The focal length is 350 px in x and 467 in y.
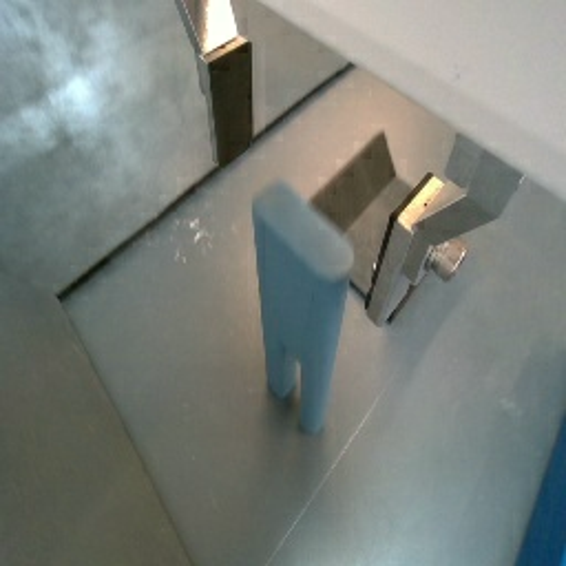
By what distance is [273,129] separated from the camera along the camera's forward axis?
43.1cm

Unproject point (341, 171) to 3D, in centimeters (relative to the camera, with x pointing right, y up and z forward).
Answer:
(6.4, 8.4, 34.0)

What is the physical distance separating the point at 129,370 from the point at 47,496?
0.336 ft

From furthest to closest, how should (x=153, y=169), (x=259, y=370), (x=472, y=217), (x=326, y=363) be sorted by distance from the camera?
(x=153, y=169)
(x=259, y=370)
(x=326, y=363)
(x=472, y=217)

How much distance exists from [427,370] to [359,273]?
0.086m

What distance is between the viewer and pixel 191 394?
28.1 cm

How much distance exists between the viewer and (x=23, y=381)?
0.236 metres

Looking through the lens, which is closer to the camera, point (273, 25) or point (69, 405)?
point (69, 405)

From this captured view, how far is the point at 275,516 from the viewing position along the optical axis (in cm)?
24.0

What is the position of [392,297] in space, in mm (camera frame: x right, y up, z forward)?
(41, -3, 122)

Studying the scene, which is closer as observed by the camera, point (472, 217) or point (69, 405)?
point (472, 217)

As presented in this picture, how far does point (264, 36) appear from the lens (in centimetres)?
41.6

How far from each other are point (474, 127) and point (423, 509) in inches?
9.20

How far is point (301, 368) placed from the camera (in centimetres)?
20.9

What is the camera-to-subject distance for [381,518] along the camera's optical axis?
0.238 metres

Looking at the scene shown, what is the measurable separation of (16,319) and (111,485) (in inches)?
5.18

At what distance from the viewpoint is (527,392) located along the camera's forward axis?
10.82 inches

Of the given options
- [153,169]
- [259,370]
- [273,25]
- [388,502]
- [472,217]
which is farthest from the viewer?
[273,25]

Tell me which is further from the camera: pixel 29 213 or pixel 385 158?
pixel 385 158

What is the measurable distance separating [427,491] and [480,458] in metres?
0.046

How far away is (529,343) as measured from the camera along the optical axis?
0.294 m

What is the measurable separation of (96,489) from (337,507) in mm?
160

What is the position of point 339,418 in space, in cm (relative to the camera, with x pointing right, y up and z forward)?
(4.9, -7.8, 27.0)
